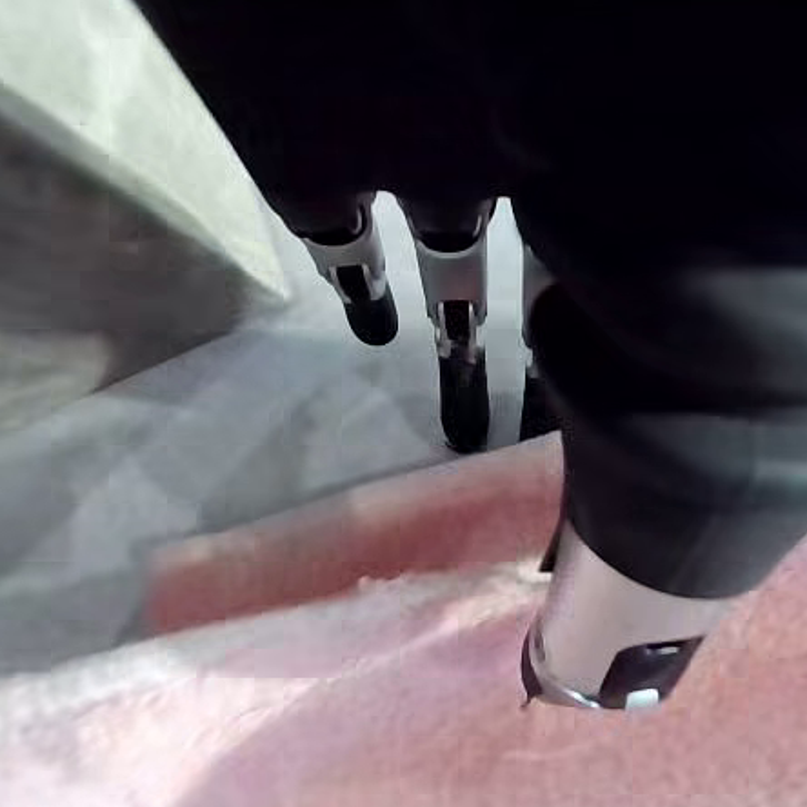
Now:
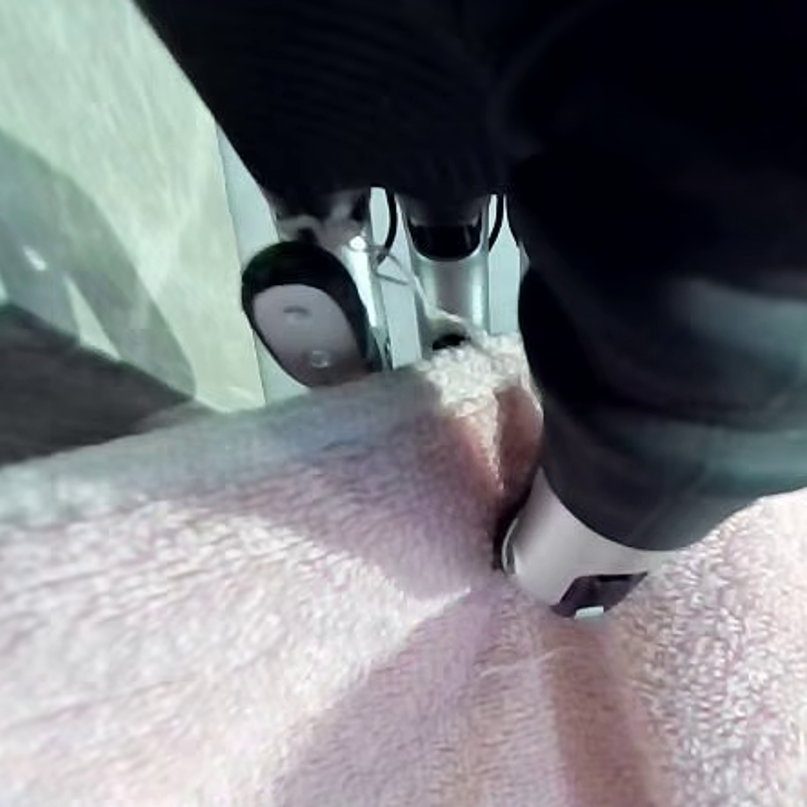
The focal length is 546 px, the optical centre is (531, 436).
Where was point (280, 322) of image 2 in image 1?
moved
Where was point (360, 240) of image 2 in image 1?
moved
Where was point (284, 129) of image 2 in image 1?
on the gripper
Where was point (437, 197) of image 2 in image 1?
on the gripper
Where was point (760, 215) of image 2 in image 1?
on the gripper
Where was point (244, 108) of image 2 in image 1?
on the gripper
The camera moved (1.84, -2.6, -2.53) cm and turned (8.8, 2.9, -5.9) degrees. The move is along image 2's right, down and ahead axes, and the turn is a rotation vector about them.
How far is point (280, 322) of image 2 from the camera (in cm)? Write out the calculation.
Match in image 1: it moved, so can't triangulate
Estimated depth ~ 9.4 cm
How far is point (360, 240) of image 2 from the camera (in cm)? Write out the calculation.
Match in image 1: it moved, so can't triangulate
Estimated depth ~ 9.6 cm
